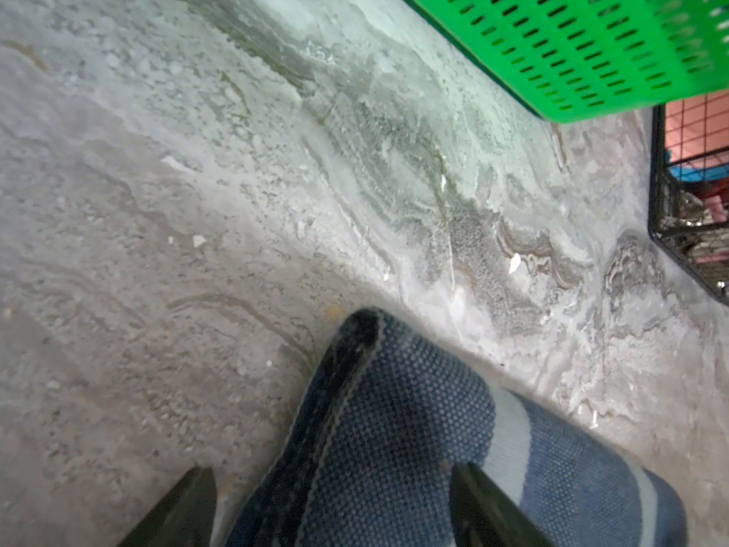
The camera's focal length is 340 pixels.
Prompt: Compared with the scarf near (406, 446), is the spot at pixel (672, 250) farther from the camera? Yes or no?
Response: Yes.

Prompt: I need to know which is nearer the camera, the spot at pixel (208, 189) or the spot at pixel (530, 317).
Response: spot at pixel (208, 189)

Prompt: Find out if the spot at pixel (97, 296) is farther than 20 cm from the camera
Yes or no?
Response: No.

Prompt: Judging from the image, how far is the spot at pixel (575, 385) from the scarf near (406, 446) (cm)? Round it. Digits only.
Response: 16

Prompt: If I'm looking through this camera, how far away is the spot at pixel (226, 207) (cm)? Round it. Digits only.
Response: 10

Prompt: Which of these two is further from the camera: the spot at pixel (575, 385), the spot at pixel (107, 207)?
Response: spot at pixel (575, 385)

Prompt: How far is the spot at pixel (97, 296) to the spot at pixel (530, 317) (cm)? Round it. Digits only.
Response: 19

